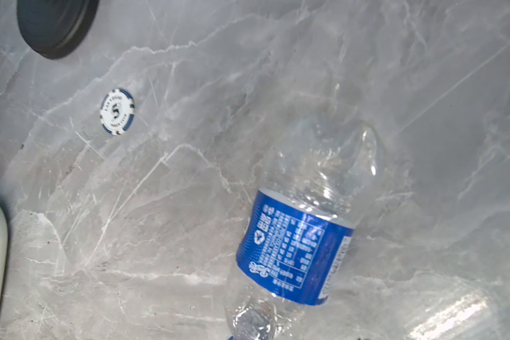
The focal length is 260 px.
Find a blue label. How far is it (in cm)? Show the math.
Position in the image: (293, 247)
Edge pixels: (245, 233), (336, 271)
Size in the image = √((336 - 245)² + (271 - 233)²) = 99 px
True size ≈ 4.9 cm
Distance from the camera = focal length · true size / size in the image = 260 · 4.9 / 99 = 12.9 cm
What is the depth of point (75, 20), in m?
0.256
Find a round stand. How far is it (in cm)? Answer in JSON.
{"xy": [56, 10], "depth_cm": 26.0}
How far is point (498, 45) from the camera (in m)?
0.140
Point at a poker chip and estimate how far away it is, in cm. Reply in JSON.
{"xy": [118, 105], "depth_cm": 24.4}
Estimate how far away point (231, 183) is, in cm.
20.0
